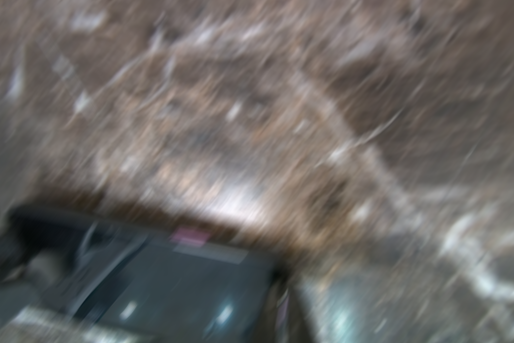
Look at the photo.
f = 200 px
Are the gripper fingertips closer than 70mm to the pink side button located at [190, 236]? Yes
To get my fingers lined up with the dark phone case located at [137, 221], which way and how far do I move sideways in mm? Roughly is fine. Left by 75mm
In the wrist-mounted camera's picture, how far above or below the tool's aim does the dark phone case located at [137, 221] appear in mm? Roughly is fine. Up by 21mm
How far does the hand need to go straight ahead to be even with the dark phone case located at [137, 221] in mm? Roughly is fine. 22mm
